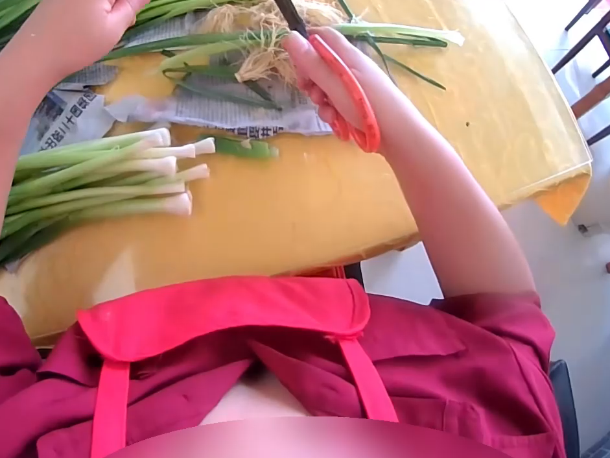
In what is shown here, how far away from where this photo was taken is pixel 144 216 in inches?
14.34

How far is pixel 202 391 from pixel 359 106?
212 mm

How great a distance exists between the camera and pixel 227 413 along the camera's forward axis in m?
0.21

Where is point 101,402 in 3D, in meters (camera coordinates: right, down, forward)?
(-0.110, 0.099, 0.186)

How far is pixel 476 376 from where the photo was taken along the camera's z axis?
25.2cm

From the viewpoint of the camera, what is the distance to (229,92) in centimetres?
40.5

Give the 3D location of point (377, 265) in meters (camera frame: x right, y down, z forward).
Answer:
(0.189, 0.094, 1.015)

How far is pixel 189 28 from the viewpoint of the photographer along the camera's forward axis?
16.45 inches

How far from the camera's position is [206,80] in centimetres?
40.4

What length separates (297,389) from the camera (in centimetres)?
22.5

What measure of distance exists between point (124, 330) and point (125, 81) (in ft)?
0.96

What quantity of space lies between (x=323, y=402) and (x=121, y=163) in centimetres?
26.9

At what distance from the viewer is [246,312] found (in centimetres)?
25.1

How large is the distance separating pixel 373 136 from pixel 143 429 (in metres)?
0.24

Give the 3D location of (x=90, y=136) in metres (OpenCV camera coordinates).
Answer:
(-0.229, -0.101, 0.376)

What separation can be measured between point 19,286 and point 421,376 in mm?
398

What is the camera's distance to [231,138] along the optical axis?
0.39 metres

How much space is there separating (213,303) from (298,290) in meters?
0.08
